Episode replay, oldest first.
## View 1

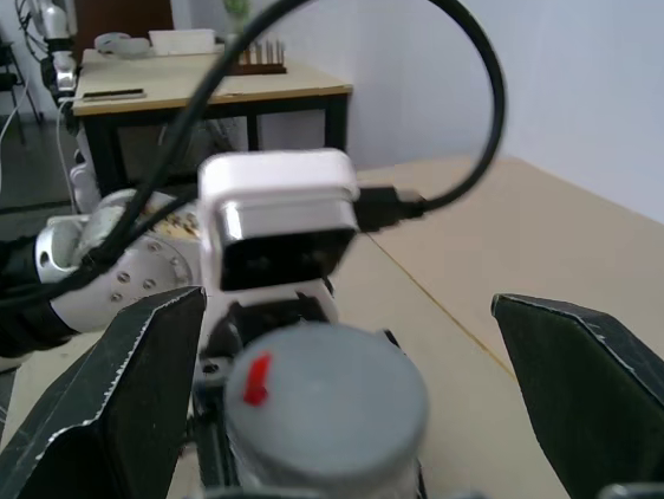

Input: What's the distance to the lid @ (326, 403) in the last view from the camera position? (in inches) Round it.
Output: about 4 inches
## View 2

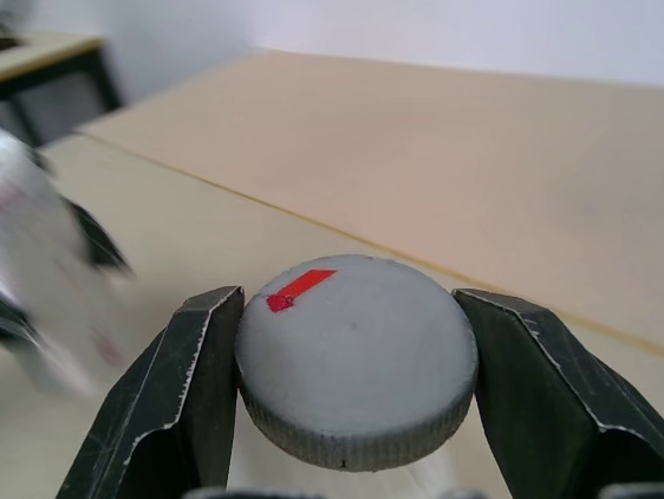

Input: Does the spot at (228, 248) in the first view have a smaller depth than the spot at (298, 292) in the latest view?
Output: no
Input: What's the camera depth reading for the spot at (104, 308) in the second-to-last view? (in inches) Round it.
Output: about 9 inches
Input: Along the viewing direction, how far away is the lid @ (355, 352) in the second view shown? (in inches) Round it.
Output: about 3 inches
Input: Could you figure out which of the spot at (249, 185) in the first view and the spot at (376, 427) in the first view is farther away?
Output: the spot at (249, 185) in the first view
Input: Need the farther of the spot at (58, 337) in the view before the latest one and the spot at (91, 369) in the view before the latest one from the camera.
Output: the spot at (58, 337) in the view before the latest one
